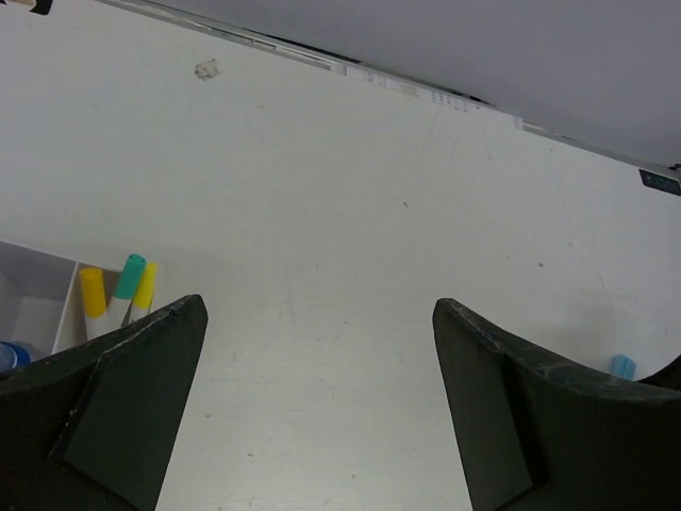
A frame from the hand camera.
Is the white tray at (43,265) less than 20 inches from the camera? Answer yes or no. Yes
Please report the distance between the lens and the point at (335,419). 14.9 inches
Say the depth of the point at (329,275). 16.7 inches
